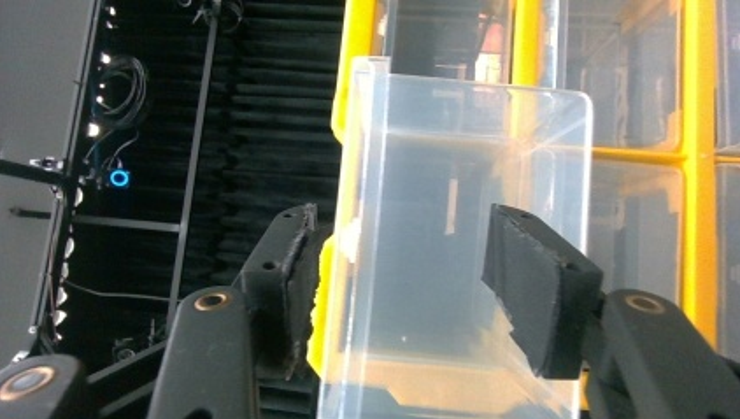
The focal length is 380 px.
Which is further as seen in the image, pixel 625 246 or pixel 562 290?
pixel 625 246

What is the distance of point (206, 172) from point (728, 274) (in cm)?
227.5

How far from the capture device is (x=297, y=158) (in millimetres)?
2157

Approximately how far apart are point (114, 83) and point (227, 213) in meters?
0.914

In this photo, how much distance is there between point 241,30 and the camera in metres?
2.245

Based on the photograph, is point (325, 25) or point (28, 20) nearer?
point (28, 20)

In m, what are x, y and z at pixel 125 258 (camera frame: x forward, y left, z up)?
(2.120, 1.372, -0.276)

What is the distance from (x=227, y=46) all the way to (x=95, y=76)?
978 mm

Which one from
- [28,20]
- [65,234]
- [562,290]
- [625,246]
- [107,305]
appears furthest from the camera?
[107,305]

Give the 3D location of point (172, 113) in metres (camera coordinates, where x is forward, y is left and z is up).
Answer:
(2.183, 1.136, 0.556)

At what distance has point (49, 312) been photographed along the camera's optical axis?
132.1 centimetres

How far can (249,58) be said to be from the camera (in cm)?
222.0

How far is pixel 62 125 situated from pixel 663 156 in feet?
5.950

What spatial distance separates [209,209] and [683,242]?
222.4 centimetres

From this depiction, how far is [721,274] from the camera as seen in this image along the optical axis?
196 mm

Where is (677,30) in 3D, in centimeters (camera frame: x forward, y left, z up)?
(21.9, -17.8, 10.4)

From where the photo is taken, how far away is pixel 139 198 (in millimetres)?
2136

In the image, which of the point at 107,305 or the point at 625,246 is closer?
the point at 625,246

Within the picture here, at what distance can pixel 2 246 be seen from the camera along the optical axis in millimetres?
1544

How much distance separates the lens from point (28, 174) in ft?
4.065

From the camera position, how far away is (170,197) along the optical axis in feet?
6.985

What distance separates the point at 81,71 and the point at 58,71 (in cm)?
19.3

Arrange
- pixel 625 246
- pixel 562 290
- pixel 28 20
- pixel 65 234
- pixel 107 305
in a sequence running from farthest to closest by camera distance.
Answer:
pixel 107 305 → pixel 28 20 → pixel 65 234 → pixel 625 246 → pixel 562 290
